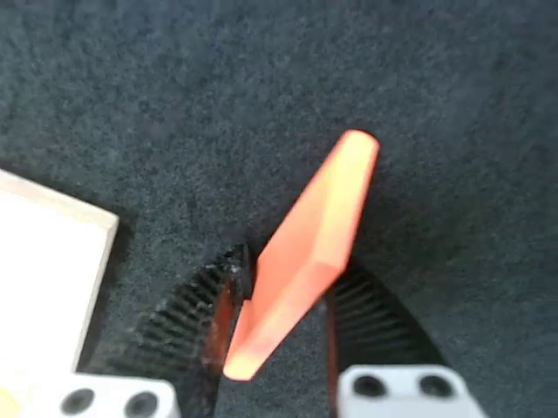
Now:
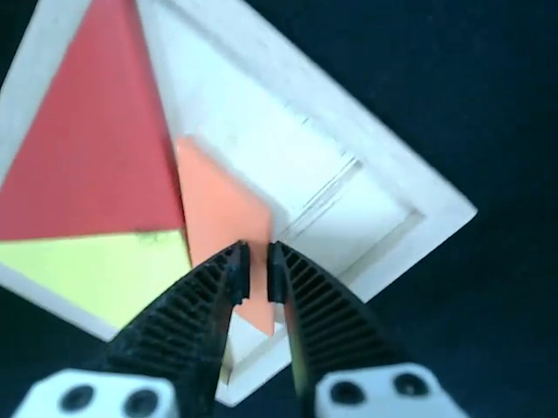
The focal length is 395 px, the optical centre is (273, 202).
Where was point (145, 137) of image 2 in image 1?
out of view
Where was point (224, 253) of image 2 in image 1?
on the gripper
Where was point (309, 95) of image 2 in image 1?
out of view
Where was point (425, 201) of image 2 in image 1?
[71, 229]
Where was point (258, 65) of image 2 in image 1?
out of view
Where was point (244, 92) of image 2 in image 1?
out of view
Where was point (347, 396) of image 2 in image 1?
on the gripper
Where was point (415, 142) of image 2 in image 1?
[40, 173]
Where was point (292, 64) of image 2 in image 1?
out of view
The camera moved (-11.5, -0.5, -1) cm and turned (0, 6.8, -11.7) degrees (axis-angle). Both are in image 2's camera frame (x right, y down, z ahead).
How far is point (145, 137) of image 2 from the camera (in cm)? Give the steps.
In image 1: out of view, so can't triangulate
Depth ≈ 10.9 cm
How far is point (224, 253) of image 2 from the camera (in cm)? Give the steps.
In image 1: it moves with the camera, so can't triangulate
Depth ≈ 11.9 cm
